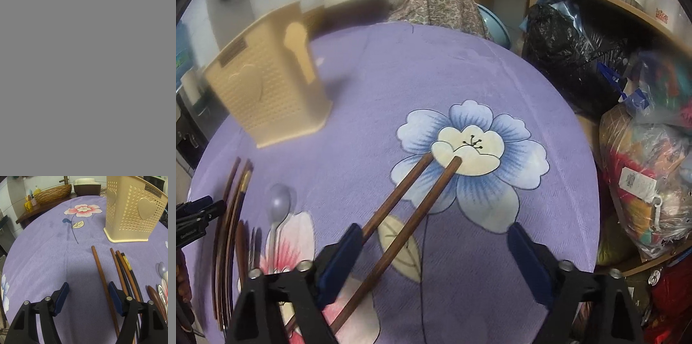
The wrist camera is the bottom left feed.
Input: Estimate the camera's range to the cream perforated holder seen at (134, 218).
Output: Approx. 11.9 centimetres
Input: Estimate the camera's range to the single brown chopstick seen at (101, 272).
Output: Approx. 13.1 centimetres
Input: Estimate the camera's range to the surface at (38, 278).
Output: Approx. 13.3 centimetres
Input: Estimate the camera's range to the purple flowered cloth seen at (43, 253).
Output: Approx. 16.6 centimetres
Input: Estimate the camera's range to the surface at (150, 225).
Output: Approx. 12.6 centimetres
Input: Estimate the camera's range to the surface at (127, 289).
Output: Approx. 11.2 centimetres
